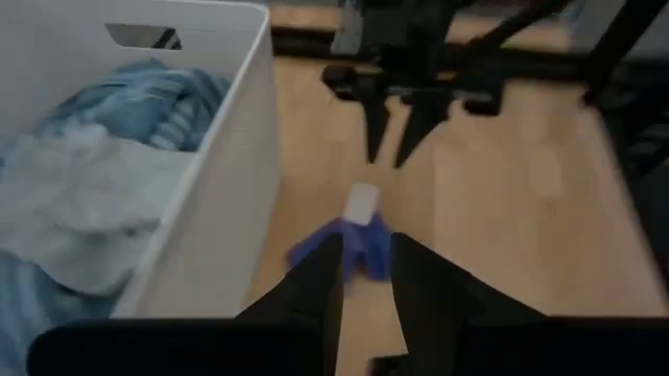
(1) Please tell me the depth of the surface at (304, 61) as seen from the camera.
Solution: 61.5 cm.
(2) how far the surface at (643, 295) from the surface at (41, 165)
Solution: 58.1 cm.
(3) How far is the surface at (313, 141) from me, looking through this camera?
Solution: 50.2 cm.
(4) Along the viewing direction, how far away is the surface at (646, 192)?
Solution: 44.4 cm.
